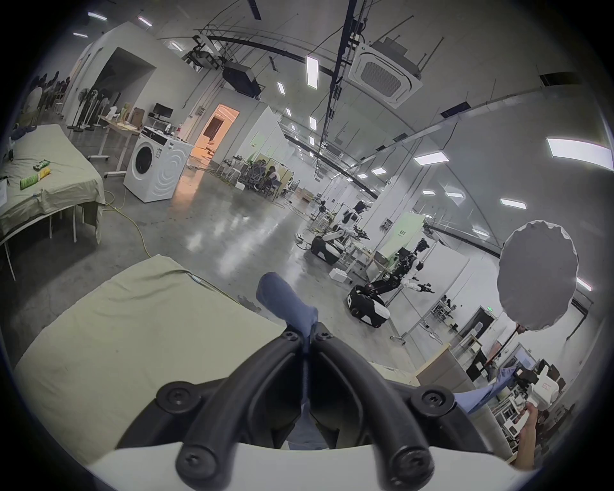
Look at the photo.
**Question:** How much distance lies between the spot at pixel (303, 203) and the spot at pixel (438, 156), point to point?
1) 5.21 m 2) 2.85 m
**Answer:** 1

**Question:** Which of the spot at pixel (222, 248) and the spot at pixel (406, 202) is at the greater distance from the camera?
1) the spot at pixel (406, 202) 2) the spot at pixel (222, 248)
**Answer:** 1

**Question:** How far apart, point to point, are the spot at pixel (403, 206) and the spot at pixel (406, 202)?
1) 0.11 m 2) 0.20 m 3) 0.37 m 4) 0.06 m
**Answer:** 2

